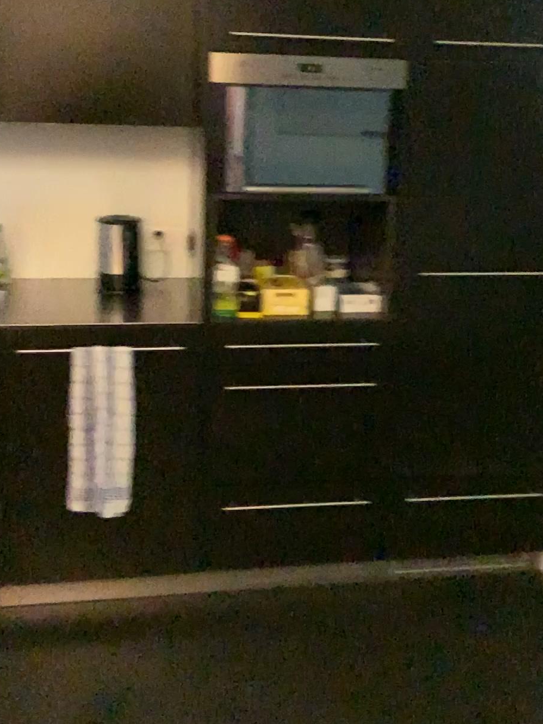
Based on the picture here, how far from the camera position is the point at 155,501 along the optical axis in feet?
9.45

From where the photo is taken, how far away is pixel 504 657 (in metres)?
2.74

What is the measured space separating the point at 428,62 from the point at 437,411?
3.46 ft

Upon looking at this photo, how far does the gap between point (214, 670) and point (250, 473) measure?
1.84 ft

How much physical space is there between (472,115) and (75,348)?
1.32 meters

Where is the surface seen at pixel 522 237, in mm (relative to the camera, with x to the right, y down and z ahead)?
(759, -376, 2816)

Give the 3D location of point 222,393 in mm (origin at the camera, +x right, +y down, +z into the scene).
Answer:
(-142, 92, 2810)

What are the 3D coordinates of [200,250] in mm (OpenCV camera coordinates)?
(-204, -321, 2722)

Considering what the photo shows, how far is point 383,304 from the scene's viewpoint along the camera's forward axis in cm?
282

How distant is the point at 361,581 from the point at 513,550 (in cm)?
52

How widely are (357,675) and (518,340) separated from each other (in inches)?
43.1

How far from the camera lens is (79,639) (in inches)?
110

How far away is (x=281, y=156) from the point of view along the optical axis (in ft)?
8.61

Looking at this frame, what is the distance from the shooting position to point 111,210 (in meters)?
3.19

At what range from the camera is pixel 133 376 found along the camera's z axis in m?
2.75

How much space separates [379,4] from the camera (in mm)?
2542

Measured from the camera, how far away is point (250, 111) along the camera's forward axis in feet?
8.50
